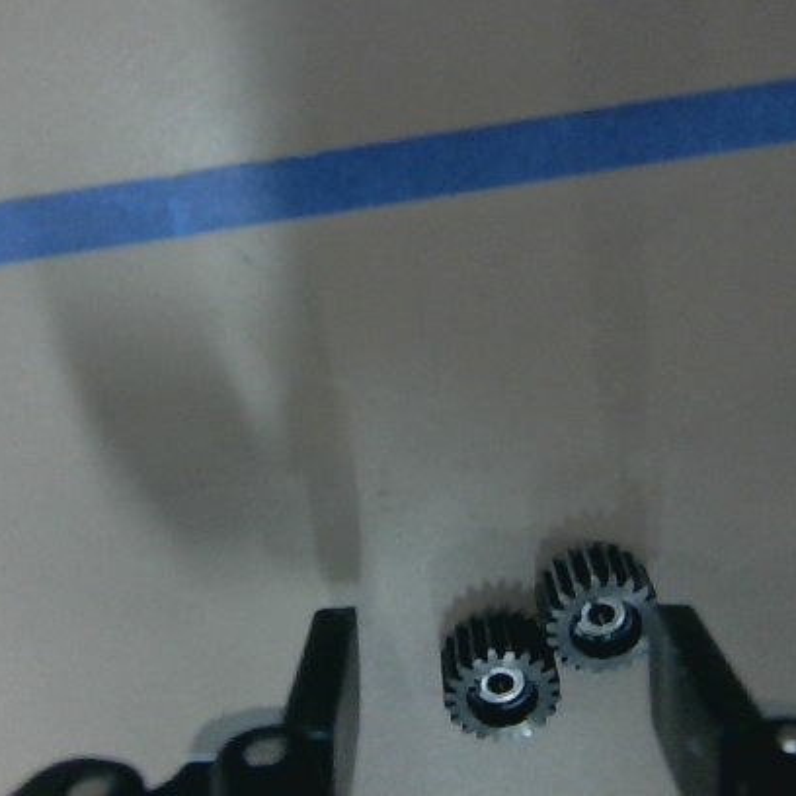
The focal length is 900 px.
To fit around the small black toothed bearing gear @ (498, 670), the fingers should spread 21 millimetres.
From the lens, the small black toothed bearing gear @ (498, 670) is about 167 millimetres away.
